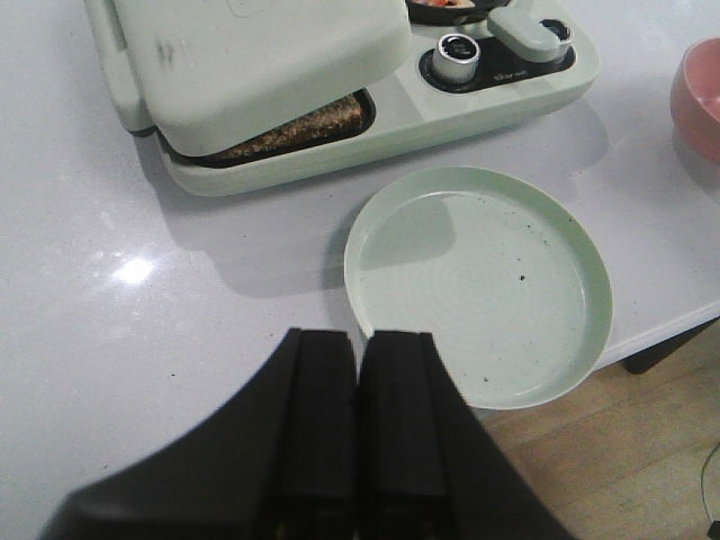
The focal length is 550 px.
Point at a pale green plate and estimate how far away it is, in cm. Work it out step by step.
Position in the image: (461, 253)
Endpoints: (365, 204), (597, 358)
Size in the image = √((597 - 365)² + (358 - 204)²) = 278 px
Real size ≈ 18.2 cm
Distance from the camera = focal length · real size / size in the image = 550 · 18.2 / 278 = 36.0 cm
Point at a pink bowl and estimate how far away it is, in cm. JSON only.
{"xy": [695, 124], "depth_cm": 44.6}
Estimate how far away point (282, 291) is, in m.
0.37
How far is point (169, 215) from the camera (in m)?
0.39
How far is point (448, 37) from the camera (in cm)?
40.5
